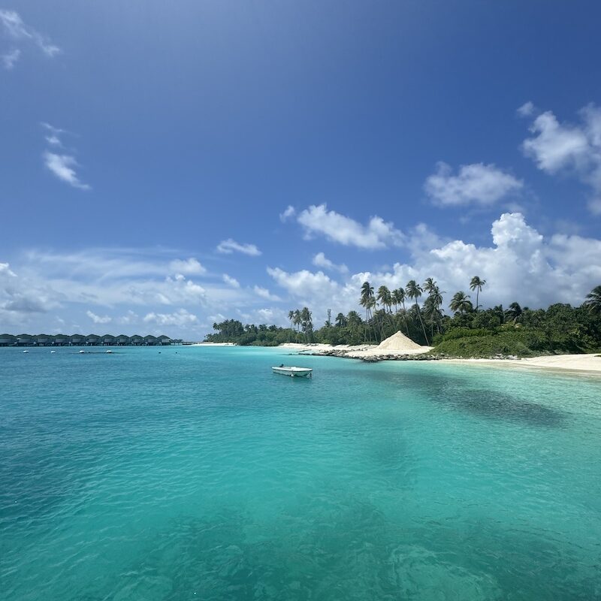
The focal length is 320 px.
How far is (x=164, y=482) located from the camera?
41.3ft

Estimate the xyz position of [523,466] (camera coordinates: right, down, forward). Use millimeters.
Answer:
(9733, 7238, 13945)

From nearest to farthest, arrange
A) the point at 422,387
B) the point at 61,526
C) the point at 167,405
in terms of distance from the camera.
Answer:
the point at 61,526 < the point at 167,405 < the point at 422,387

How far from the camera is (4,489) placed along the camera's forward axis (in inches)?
479

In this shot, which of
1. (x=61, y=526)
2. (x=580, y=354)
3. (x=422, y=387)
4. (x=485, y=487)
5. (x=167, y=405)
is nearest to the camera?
(x=61, y=526)

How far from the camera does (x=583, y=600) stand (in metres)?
6.82

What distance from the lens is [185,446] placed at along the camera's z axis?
55.3ft

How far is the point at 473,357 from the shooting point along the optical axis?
67.5 m

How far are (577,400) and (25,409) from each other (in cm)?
4608

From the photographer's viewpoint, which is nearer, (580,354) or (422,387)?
(422,387)

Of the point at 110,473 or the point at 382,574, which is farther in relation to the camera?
the point at 110,473

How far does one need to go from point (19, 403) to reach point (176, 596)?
30.5 metres

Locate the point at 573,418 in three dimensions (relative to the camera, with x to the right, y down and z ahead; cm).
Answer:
(1861, 801, 2175)

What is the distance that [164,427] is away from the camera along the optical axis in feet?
67.9

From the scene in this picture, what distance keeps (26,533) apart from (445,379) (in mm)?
42082

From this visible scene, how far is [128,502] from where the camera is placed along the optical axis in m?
11.2

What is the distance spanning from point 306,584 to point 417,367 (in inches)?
2141

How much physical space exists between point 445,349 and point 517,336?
14535 mm

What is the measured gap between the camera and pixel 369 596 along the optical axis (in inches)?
271

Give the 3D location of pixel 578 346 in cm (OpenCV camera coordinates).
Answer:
(5741, 955, 6600)

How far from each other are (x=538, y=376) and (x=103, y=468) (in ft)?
163

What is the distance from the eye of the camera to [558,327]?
224 feet

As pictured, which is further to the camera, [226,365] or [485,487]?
[226,365]
